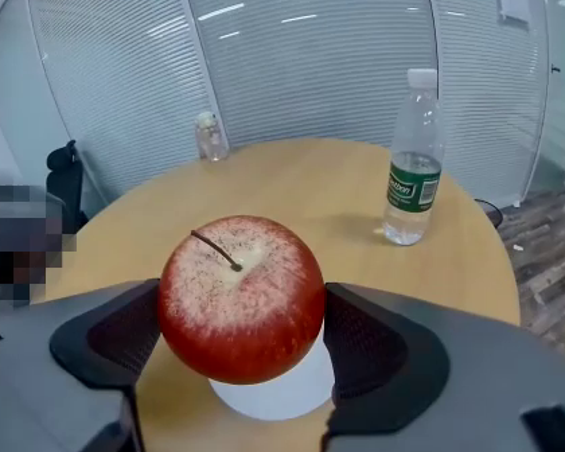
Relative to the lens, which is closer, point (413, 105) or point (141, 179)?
point (413, 105)

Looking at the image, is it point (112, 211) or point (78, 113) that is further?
point (78, 113)

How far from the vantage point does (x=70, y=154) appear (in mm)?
754

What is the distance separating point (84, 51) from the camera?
47.6 cm

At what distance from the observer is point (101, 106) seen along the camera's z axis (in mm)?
691

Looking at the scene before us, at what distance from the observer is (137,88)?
2.171 ft

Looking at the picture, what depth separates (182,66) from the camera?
631 millimetres

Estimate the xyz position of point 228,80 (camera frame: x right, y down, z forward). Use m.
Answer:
(-0.213, -0.617, 0.697)

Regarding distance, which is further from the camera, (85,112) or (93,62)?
(85,112)

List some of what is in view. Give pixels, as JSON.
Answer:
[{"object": "white plate", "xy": [272, 396]}]

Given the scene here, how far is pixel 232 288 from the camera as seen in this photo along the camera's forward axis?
0.224ft

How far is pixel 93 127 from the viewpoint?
29.82 inches

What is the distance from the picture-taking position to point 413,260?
10.69 inches

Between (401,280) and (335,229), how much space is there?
128 millimetres

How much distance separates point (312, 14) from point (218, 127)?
60.9 cm

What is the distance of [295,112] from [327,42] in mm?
328

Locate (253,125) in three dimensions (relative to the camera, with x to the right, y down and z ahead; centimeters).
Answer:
(-12.0, -45.0, 83.6)

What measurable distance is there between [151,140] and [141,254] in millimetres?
810
